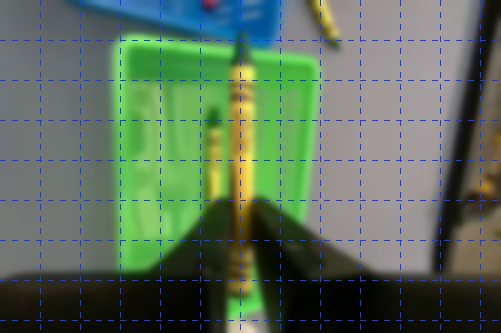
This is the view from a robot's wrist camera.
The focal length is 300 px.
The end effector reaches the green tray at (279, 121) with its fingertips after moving thirty-four millimetres right, thirteen millimetres up and one hundred millimetres forward.
